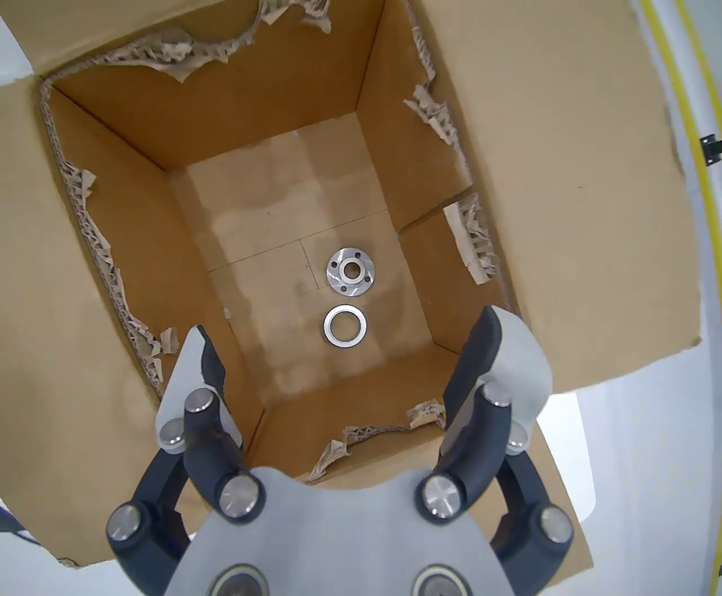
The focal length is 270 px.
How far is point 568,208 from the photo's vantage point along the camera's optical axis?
164 millimetres

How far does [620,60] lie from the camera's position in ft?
0.48

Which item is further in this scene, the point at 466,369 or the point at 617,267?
the point at 617,267

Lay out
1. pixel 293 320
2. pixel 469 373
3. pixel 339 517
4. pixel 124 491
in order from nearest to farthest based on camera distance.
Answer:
pixel 339 517, pixel 469 373, pixel 124 491, pixel 293 320

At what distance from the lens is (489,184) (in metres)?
0.17

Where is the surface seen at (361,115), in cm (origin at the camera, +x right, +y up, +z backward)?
(0.6, 19.7, -28.8)

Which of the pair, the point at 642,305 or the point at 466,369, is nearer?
the point at 466,369

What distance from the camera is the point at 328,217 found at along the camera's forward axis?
1.015 ft

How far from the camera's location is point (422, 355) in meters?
0.31

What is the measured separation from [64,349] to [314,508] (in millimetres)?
177

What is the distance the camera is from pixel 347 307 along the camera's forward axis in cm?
31.1

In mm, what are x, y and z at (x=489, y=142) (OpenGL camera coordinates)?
(83, 96, -164)

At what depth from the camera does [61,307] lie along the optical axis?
14.1 cm

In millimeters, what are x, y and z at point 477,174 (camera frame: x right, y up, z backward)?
(77, 78, -169)

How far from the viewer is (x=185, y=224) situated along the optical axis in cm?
28.5

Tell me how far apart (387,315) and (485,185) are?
0.19 m

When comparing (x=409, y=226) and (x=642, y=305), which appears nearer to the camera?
(x=642, y=305)

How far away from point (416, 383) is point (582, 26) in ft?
0.93

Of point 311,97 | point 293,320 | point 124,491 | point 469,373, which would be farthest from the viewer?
point 293,320

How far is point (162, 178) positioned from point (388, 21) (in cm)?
24.8

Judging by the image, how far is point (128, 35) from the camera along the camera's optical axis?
0.14 metres

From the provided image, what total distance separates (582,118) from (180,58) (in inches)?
10.17

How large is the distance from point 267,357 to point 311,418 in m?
0.09
